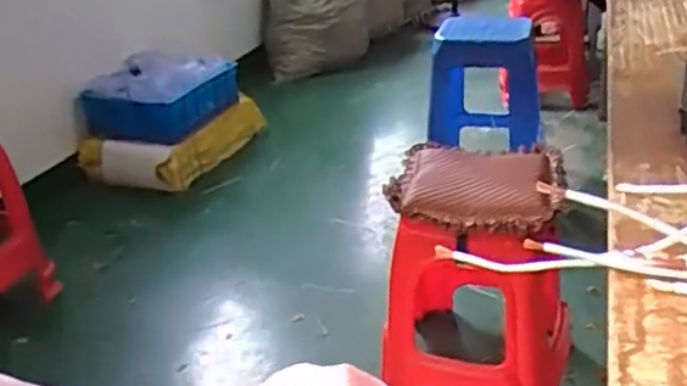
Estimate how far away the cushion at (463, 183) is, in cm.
143.4
